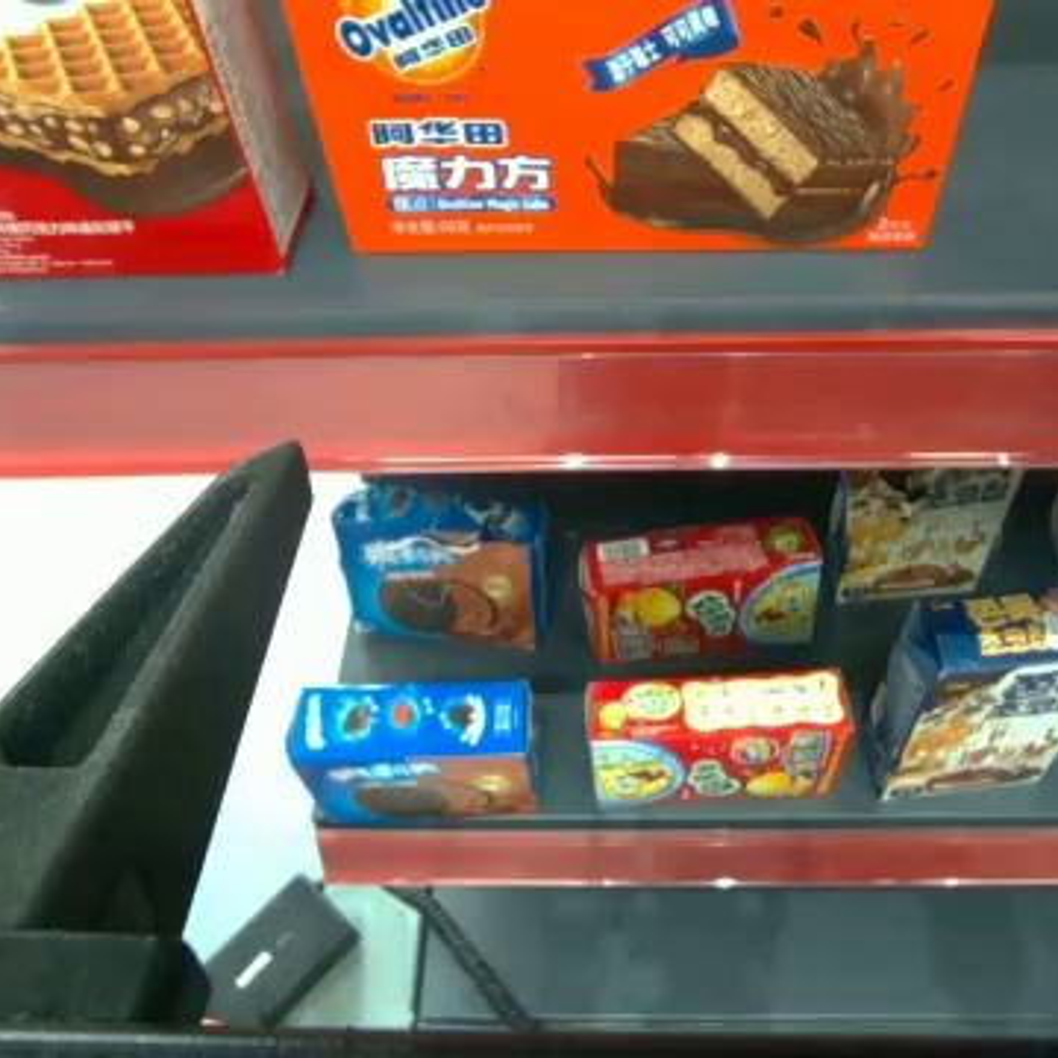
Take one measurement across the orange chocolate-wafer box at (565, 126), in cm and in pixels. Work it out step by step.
Actual size ≈ 17.0 cm
Endpoints: (318, 126), (956, 126)
Size in pixels = 956 − 318 = 638 px
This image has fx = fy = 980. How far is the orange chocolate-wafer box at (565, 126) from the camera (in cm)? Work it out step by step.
Depth = focal length × actual size / size in pixels = 980 × 17.0 / 638 = 26.1 cm
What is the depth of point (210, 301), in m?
0.28
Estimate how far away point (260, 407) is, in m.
0.28
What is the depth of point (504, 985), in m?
0.91
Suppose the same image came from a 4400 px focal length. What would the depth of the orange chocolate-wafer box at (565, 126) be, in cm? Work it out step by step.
Depth = focal length × actual size / size in pixels = 4400 × 17.0 / 638 = 117.2 cm
